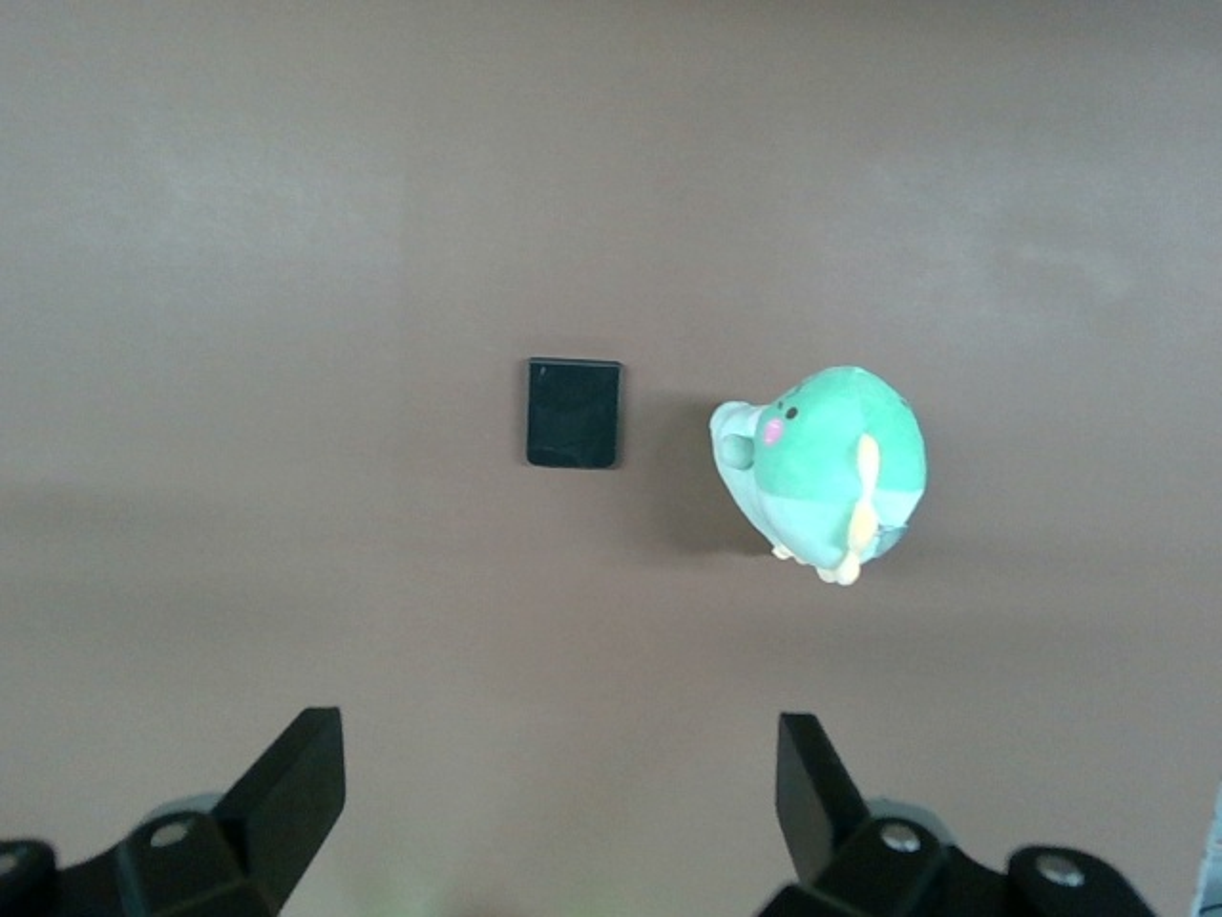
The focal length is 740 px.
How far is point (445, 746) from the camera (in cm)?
63.5
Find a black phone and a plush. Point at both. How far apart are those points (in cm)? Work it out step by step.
Black phone: at (575, 392), depth ≈ 59.0 cm
Plush: at (821, 467), depth ≈ 42.8 cm
Gap across the image ≈ 16.2 cm
Depth gap = 59.0 - 42.8 = 16.2 cm
Total distance = sqrt(gap across the image^2 + depth gap^2) = sqrt(16.2^2 + 16.2^2) = 22.9 cm
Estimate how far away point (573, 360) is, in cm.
58.7
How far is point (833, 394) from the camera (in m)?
0.435
